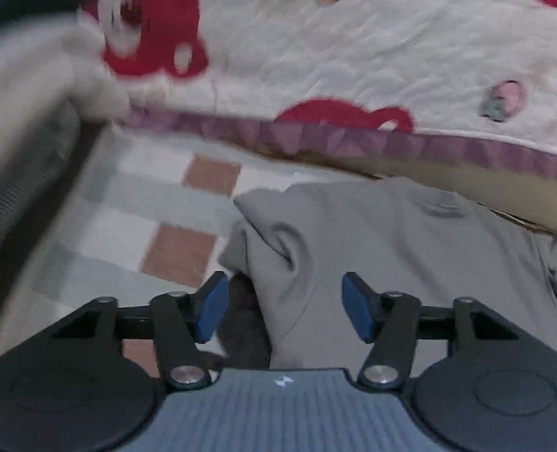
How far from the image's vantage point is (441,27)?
0.324m

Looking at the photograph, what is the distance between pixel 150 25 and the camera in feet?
1.230

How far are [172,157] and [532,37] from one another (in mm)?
541

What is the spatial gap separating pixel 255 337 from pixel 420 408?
265mm

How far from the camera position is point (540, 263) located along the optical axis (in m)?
0.441

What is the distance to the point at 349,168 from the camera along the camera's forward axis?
500 millimetres

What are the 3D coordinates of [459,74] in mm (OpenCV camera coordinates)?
(244, -199, 362)

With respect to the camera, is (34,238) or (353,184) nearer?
(34,238)

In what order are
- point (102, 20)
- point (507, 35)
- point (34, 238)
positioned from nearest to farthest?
point (34, 238), point (507, 35), point (102, 20)

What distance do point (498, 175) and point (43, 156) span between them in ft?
2.021

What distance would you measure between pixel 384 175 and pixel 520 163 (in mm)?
234

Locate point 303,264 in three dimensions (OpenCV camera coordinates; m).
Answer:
(0.026, 0.040, 0.339)

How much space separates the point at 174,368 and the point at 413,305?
70 millimetres

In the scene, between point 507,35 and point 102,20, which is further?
point 102,20

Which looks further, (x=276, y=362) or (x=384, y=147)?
(x=384, y=147)

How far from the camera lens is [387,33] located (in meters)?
0.346

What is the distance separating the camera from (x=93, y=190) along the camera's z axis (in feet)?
1.210

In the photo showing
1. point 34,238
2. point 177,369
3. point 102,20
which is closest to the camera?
point 177,369

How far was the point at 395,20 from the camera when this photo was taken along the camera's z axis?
332 mm

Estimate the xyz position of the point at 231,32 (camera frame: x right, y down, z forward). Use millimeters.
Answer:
(-63, -251, 376)

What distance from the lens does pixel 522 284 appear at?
0.414 m

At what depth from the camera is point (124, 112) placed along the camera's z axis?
0.382m

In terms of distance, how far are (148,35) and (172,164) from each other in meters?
0.195
